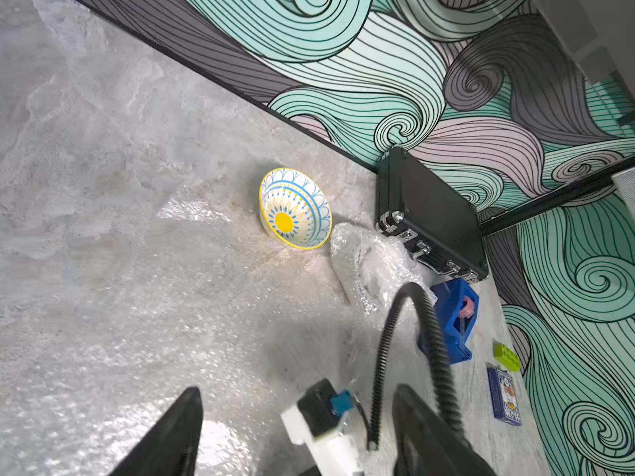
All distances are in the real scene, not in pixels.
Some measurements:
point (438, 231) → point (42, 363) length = 61 cm.
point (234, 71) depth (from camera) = 48 cm.
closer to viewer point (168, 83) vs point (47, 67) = Point (47, 67).
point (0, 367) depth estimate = 20 cm.
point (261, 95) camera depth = 52 cm.
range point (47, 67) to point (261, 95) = 32 cm.
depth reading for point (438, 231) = 56 cm.
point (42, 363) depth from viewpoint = 22 cm.
